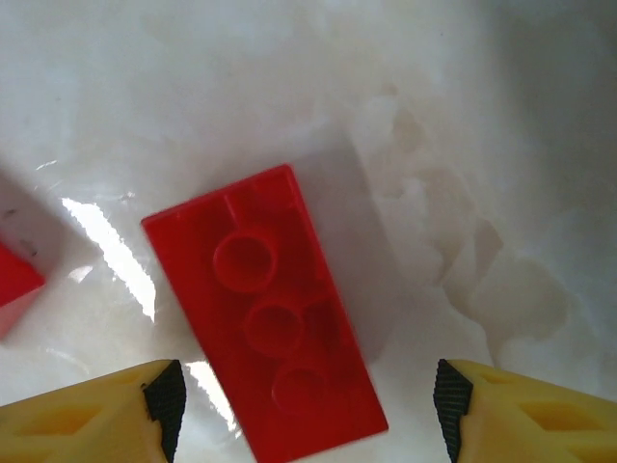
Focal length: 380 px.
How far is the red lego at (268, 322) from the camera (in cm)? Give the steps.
Physical size ≈ 3.1 cm
Edges: (203, 348), (337, 296)
Size in pixels = √((337 - 203)² + (348 - 296)²) = 144 px
Depth = focal length · physical size / size in pixels = 380 · 3.1 / 144 = 8.2 cm
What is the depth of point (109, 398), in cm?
7.0
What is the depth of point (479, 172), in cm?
9.6
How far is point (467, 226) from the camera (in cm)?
9.9
